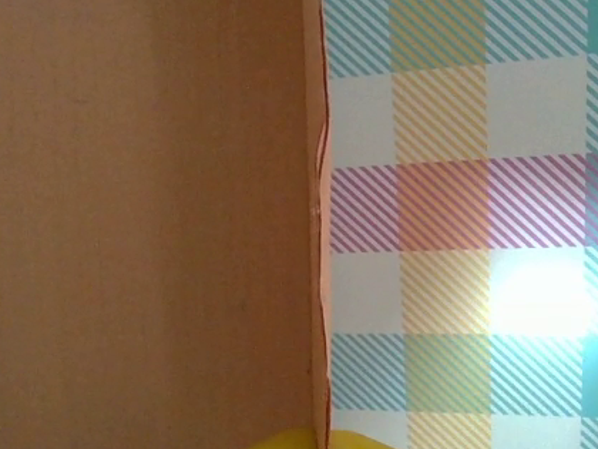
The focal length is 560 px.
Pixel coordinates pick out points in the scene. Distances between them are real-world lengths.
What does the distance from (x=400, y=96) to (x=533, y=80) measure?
121 millimetres

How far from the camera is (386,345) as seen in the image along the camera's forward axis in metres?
0.59

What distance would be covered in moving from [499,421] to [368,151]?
1.019ft

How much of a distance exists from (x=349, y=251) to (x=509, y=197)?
0.17 metres

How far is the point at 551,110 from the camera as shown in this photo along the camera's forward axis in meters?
0.51

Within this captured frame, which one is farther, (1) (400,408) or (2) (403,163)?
(1) (400,408)

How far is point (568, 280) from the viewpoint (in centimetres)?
53.0

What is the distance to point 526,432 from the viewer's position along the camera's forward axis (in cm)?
56.3

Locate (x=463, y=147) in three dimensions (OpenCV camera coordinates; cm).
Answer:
(15.8, -7.4, 53.6)

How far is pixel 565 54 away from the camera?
0.50 metres

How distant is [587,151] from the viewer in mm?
509

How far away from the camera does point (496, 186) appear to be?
1.753 ft

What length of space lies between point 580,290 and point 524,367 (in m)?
0.10

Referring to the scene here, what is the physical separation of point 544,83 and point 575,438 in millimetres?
354

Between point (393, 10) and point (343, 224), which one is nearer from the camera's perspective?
point (393, 10)

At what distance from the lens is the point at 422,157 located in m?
0.55

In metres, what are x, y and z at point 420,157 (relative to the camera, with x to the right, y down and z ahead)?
(0.119, -0.065, 0.548)

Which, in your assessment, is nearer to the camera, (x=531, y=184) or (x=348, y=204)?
(x=531, y=184)

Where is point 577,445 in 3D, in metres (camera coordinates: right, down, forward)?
(0.285, 0.226, 0.551)

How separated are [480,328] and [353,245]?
154mm

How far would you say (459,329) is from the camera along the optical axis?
564 millimetres
